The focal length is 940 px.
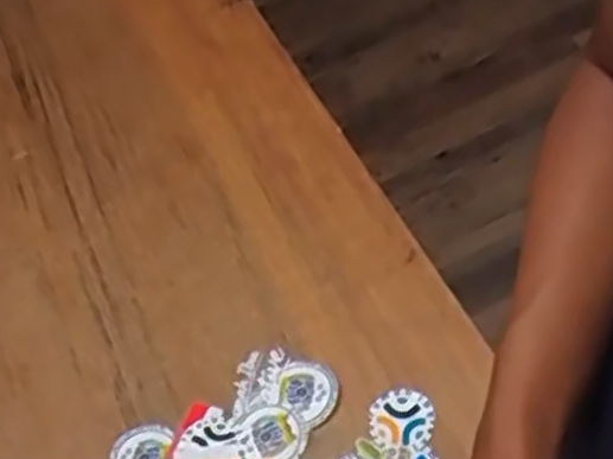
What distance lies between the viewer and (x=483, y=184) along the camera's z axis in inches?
70.90

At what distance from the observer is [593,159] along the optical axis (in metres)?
0.487

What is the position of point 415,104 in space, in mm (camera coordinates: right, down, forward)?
(224, -255, 1932)

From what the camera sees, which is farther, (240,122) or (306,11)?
(306,11)

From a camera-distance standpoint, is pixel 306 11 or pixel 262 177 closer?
pixel 262 177

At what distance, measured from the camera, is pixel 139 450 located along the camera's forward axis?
2.533 feet

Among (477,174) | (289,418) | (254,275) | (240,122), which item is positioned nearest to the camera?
(289,418)

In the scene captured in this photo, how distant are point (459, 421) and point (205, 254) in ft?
0.930

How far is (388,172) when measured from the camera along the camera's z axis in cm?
183.6

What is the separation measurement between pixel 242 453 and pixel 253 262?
0.607ft

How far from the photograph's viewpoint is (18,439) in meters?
0.797

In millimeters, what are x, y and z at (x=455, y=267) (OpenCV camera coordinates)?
(272, 69, 1705)

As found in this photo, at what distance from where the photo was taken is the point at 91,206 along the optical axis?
92.5 centimetres

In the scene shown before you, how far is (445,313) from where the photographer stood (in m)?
0.805

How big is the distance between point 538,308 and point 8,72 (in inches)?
29.49

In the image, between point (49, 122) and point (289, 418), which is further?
point (49, 122)

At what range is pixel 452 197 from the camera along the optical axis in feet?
5.863

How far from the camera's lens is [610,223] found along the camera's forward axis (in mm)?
473

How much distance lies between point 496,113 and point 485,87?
0.074 metres

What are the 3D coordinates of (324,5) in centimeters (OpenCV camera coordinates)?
(4.0, -49.5, 209.0)

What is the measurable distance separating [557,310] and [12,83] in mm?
745

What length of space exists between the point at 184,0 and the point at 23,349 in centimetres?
43.1

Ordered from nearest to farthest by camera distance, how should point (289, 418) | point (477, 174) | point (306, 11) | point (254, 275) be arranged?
1. point (289, 418)
2. point (254, 275)
3. point (477, 174)
4. point (306, 11)
